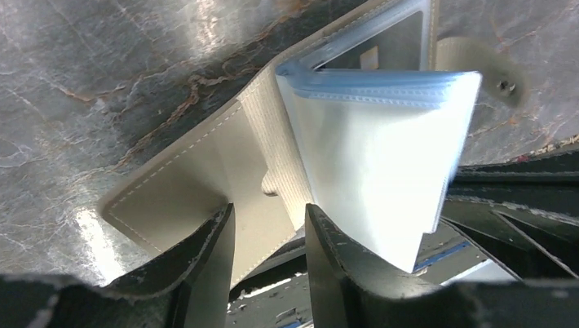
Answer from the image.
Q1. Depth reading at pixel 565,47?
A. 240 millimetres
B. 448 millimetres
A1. A.

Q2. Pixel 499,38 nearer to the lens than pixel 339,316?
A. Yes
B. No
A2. B.

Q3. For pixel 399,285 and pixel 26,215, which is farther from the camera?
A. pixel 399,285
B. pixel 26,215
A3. B.

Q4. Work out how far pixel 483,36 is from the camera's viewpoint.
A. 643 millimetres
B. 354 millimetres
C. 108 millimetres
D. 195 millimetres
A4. D.

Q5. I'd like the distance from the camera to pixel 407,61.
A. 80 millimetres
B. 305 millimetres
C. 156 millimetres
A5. C.

